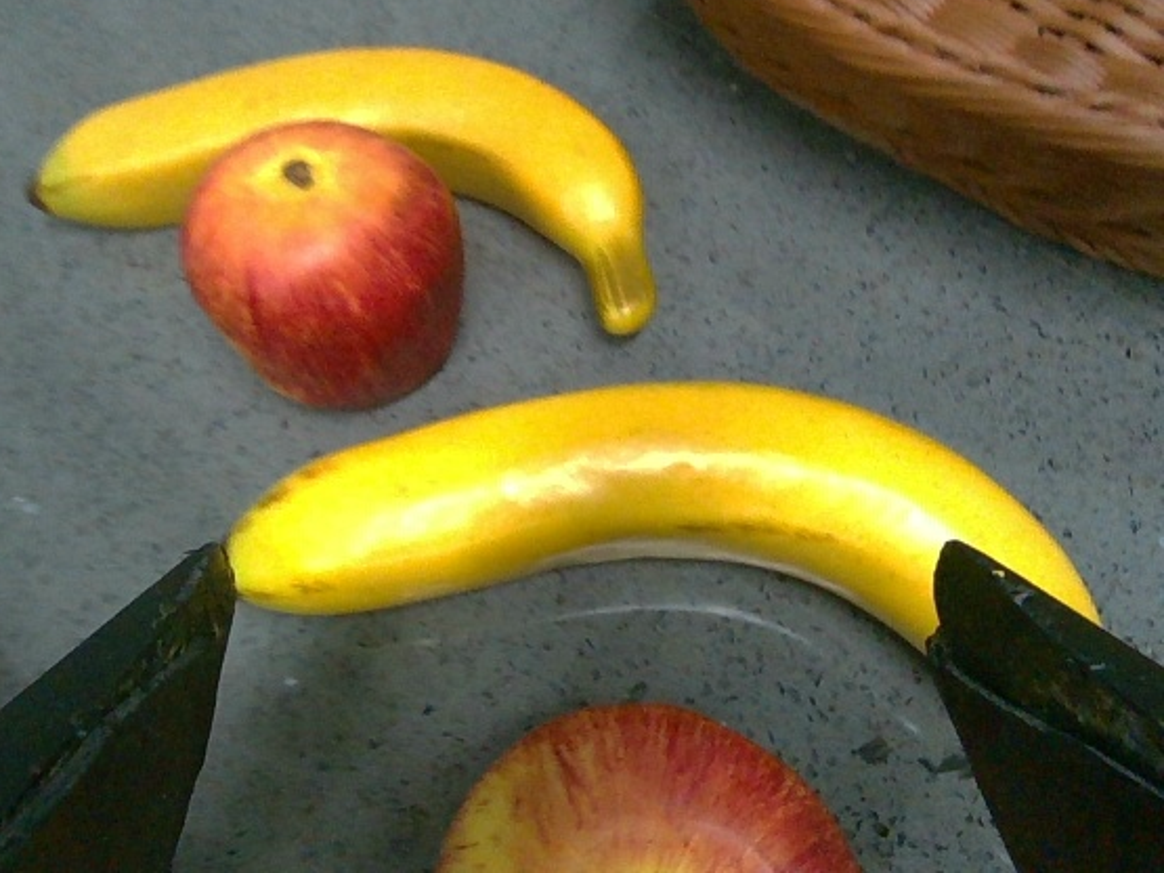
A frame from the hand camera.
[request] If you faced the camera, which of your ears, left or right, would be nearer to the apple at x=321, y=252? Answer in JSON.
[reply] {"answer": "right"}
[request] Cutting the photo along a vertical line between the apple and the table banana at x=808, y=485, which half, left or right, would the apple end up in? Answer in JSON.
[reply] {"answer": "left"}
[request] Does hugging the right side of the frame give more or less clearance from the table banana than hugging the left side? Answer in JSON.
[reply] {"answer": "less"}
